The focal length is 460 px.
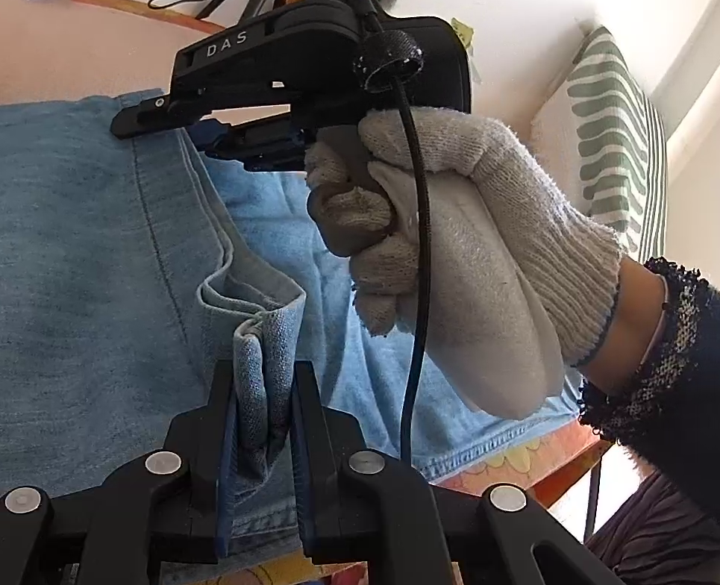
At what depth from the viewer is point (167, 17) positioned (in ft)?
1.58

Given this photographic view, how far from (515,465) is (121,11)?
62.0cm

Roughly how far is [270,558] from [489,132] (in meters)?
0.17

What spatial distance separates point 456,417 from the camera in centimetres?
24.7

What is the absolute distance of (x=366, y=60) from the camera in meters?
0.14

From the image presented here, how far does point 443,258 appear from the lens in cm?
14.4

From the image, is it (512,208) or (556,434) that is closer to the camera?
(512,208)

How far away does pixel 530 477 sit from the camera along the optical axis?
0.30m

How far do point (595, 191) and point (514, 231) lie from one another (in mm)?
878

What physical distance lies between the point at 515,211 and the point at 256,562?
15.5cm

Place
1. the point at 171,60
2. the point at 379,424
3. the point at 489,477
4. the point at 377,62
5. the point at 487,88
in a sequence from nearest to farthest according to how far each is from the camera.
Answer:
1. the point at 377,62
2. the point at 379,424
3. the point at 489,477
4. the point at 171,60
5. the point at 487,88

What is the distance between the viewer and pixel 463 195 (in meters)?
0.15

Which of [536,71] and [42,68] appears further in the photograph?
[536,71]

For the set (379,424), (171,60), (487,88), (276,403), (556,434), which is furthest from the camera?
(487,88)

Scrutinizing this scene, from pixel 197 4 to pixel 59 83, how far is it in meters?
0.33

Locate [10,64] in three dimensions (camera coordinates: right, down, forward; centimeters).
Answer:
(-28.8, -19.3, 27.1)

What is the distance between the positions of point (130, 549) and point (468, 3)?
34.74 inches

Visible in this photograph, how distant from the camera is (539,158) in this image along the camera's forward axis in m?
0.93

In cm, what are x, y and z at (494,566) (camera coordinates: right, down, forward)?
(2.2, 4.2, 6.0)

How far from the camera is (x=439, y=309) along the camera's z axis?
149mm

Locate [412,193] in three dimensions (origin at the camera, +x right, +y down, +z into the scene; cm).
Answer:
(1.7, -3.1, 14.7)

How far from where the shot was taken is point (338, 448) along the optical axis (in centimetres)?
8.5
